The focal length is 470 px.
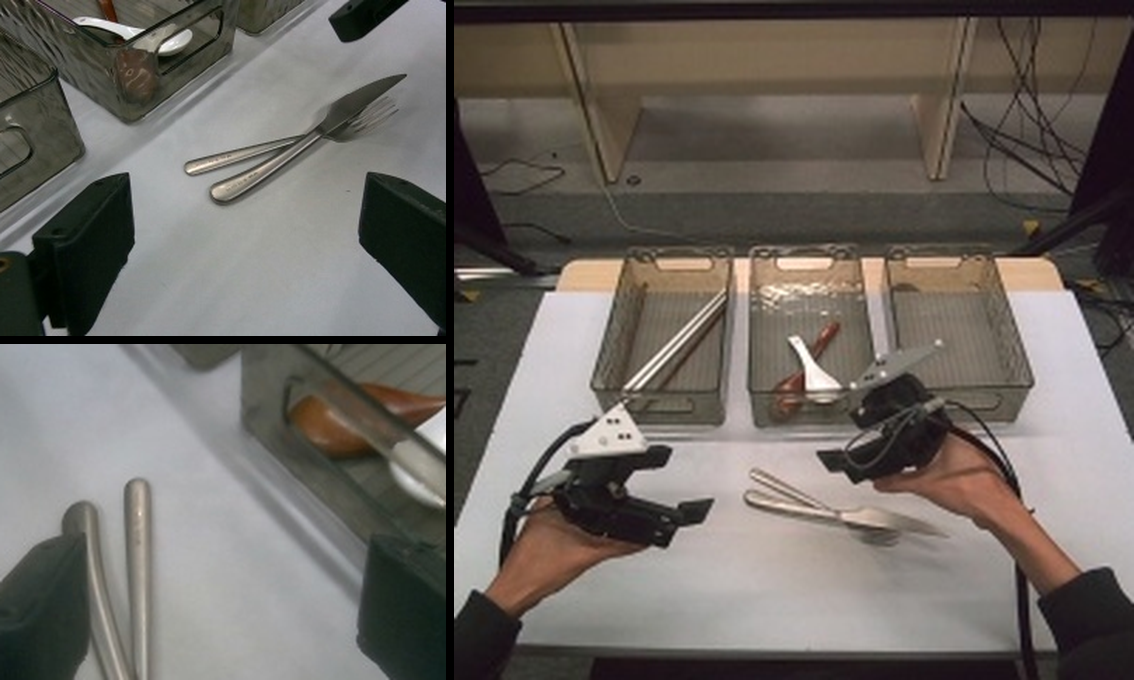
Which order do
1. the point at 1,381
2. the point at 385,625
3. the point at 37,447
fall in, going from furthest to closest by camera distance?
the point at 1,381
the point at 37,447
the point at 385,625

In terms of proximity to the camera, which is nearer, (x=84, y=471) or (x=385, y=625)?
(x=385, y=625)

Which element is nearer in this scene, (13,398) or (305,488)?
(305,488)

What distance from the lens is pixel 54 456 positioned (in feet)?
0.794

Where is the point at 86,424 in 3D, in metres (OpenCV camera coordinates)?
(-0.075, -0.048, 0.252)

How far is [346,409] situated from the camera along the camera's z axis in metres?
0.167

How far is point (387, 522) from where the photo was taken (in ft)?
0.621

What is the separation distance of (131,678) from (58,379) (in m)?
0.178

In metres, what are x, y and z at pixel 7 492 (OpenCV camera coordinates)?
(-0.112, -0.010, 0.232)

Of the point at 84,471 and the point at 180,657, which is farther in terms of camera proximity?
the point at 84,471

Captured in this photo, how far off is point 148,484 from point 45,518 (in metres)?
0.054

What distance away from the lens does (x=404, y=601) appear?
0.280 feet

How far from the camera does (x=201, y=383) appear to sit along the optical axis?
0.263 m

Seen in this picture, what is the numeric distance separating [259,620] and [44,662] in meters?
0.139

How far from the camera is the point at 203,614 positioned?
20.1cm

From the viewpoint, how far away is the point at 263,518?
22.3cm

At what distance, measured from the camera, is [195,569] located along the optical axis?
0.692 ft

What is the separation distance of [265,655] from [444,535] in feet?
0.270

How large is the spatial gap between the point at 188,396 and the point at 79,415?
61 millimetres

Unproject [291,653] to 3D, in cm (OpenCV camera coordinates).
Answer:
(2.8, 5.9, 19.3)

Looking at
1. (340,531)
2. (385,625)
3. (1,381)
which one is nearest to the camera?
(385,625)

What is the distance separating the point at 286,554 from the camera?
0.702 ft

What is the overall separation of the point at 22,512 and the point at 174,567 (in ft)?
0.275
